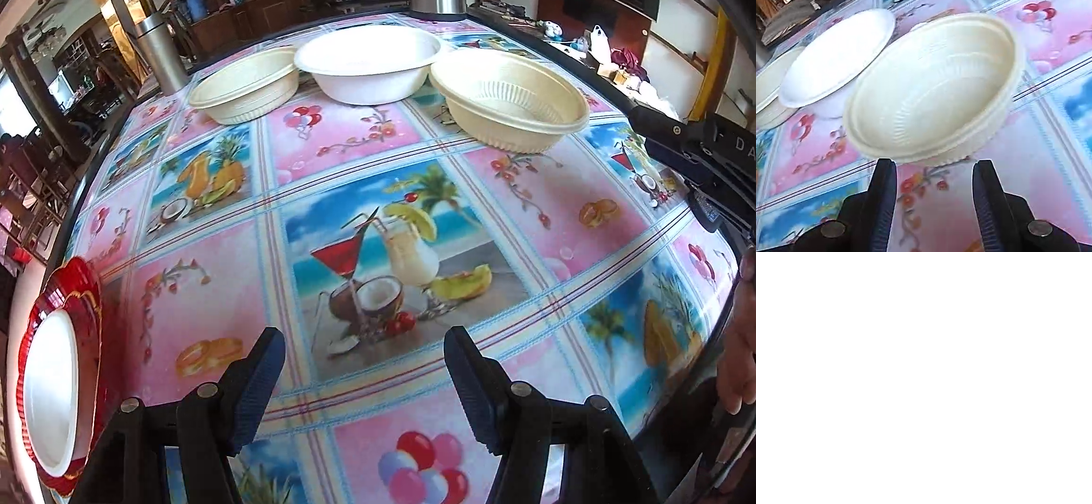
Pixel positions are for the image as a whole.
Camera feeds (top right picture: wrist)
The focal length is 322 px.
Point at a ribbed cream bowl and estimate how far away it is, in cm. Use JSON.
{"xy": [932, 92], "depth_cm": 29.1}
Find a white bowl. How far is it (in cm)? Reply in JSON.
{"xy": [838, 61], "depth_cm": 38.1}
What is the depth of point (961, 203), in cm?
19.3
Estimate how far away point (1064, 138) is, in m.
0.191
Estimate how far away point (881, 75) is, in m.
0.277
